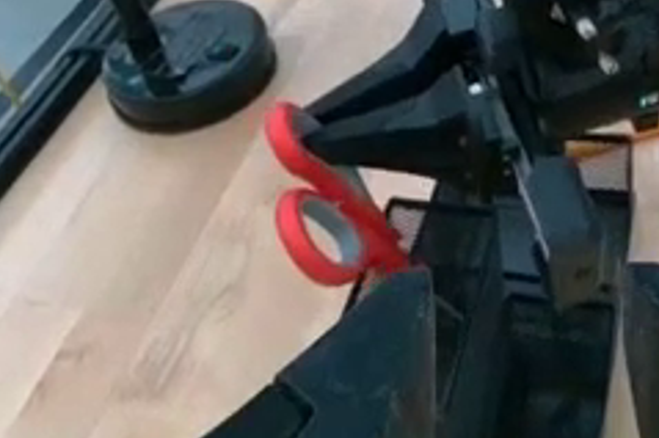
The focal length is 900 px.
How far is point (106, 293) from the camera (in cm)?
52.6
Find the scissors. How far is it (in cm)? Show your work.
Pixel: (335, 202)
Opposite edges: (264, 126), (362, 273)
Size in the image = √((362 - 264)² + (273 - 126)²) = 177 px
Actual size ≈ 6.7 cm
Distance from the camera = focal length · actual size / size in the image = 900 · 6.7 / 177 = 34.1 cm
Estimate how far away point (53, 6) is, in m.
2.482
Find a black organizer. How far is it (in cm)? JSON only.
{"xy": [525, 353], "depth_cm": 45.2}
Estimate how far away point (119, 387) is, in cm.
47.7
